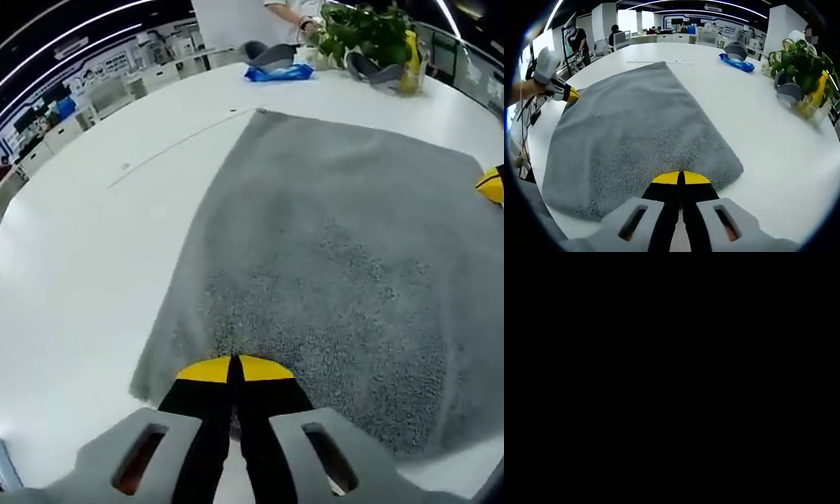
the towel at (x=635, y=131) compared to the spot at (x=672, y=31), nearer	The towel at (x=635, y=131)
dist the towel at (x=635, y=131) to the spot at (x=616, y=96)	0.118 m
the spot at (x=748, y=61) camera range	0.561 m
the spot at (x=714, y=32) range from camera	1.807 m
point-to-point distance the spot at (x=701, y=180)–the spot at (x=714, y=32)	2.827 m
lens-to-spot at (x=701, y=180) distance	0.086 m
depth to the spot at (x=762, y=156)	0.131 m
